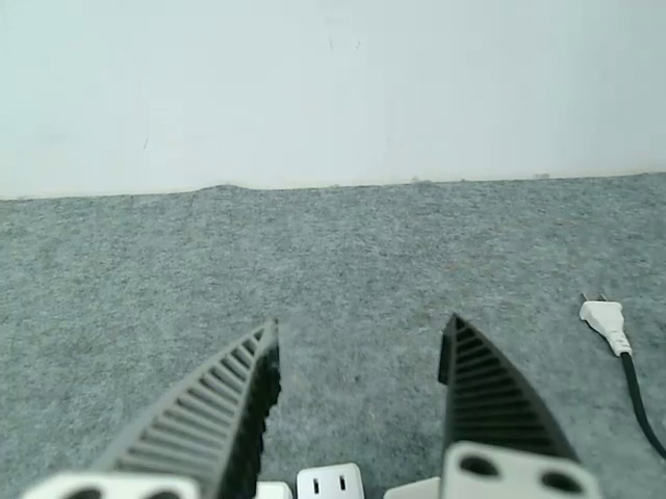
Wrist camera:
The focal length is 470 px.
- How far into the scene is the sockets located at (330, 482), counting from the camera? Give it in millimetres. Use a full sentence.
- From the viewpoint of this photo, the sockets located at (330, 482) are 212 millimetres away.
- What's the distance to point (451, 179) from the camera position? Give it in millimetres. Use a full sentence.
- The camera sees point (451, 179) at a depth of 447 millimetres.
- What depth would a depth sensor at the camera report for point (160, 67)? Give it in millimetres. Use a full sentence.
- From the viewpoint of this photo, point (160, 67) is 365 millimetres away.
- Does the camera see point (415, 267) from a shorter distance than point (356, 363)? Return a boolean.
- False
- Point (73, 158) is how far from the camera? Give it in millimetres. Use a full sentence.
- The distance between the camera and point (73, 158) comes out to 412 millimetres.
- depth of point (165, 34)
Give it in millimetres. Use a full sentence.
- The distance from the camera to point (165, 34) is 350 millimetres.
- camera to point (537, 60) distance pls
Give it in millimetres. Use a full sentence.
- The range from the camera to point (537, 60) is 379 millimetres.
